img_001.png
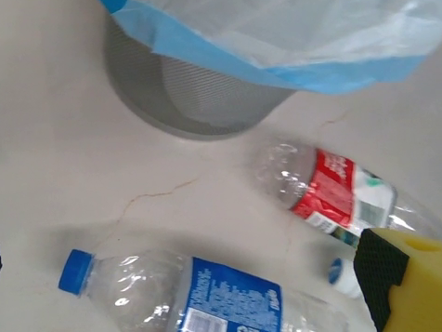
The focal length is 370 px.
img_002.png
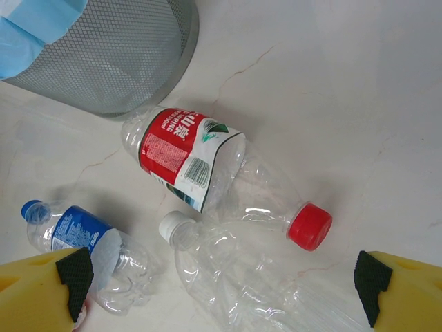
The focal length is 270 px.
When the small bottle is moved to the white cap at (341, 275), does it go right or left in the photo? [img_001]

right

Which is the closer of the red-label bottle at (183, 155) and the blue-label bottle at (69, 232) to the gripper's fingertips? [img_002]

the red-label bottle

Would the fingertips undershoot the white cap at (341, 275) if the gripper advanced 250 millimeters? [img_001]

no

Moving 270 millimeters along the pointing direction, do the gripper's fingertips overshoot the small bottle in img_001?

yes

